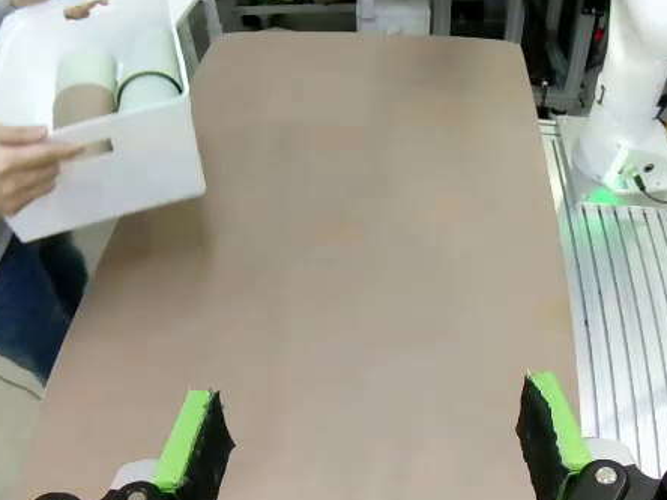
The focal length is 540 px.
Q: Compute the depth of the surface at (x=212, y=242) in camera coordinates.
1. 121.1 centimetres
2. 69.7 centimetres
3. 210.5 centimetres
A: 2
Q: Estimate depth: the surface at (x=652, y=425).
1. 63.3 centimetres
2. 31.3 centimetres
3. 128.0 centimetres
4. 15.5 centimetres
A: 1
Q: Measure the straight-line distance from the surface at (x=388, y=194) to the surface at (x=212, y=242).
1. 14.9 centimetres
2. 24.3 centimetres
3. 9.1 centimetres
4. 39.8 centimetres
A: 2
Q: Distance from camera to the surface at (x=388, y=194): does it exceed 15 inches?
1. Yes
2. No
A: 1
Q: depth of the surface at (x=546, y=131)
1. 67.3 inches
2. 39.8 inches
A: 2
